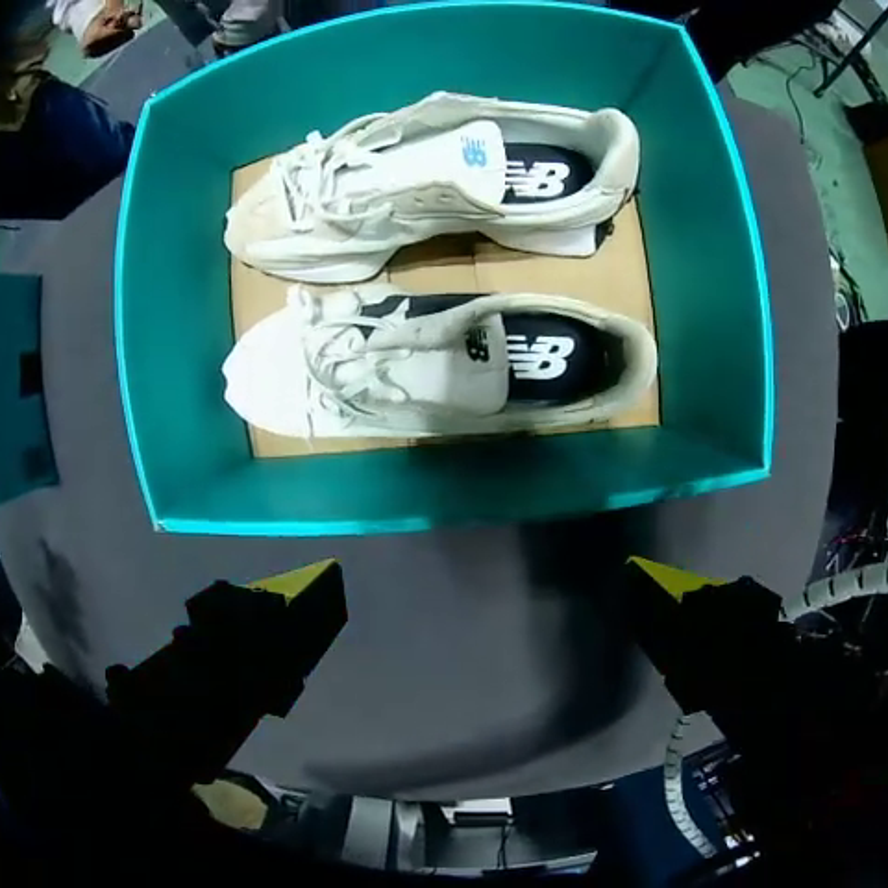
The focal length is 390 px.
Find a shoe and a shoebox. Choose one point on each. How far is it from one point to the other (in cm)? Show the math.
Shoe: pixel (361, 361), depth: about 20.9 cm
Shoebox: pixel (213, 476), depth: about 23.9 cm
Difference across the image: about 15.1 cm
Depth difference = 23.9 - 20.9 = 3.0 cm
Total distance = sqrt(difference across the image^2 + depth difference^2) = sqrt(15.1^2 + 3.0^2) = 15.4 cm
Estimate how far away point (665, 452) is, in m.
0.23
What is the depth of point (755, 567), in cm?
35.9
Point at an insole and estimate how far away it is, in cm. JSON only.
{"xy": [542, 171], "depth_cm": 22.8}
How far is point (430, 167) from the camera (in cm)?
20.6
